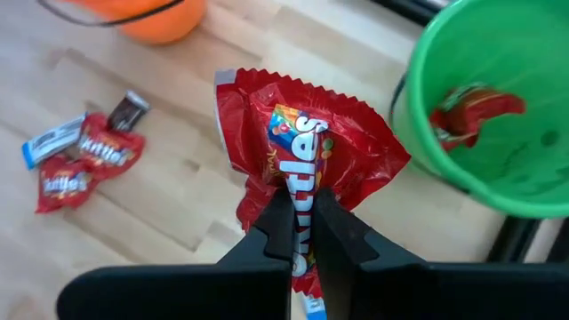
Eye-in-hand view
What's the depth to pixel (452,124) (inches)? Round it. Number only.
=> 11
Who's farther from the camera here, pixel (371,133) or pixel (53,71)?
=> pixel (53,71)
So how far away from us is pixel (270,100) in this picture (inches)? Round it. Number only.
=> 4
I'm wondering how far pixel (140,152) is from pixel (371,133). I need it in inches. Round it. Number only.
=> 12
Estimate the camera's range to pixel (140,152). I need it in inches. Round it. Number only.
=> 13
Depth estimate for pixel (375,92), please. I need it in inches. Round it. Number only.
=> 13
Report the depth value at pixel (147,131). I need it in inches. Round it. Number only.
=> 13
